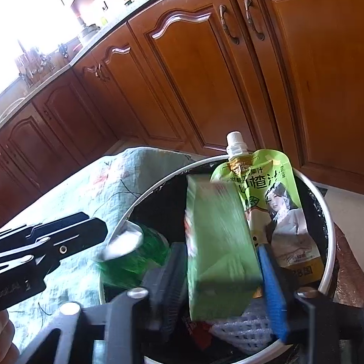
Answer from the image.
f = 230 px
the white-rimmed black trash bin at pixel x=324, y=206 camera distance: 14.0 cm
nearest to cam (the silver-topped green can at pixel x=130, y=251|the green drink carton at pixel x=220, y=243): The green drink carton
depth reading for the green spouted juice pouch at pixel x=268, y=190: 18.4 cm
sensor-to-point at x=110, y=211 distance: 30.2 cm
